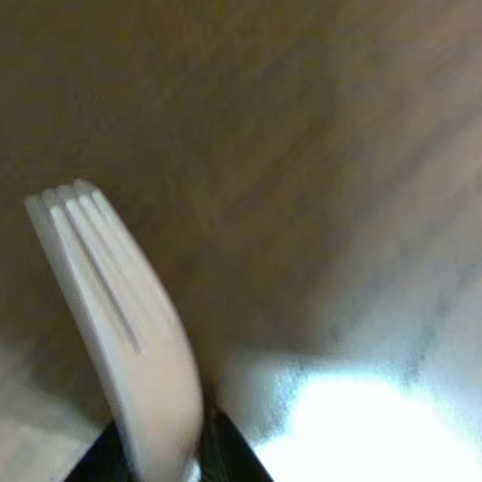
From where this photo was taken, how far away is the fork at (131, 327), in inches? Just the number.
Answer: 3.3
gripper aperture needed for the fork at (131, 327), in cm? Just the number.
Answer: 1.6
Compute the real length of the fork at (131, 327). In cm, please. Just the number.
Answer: 5.3
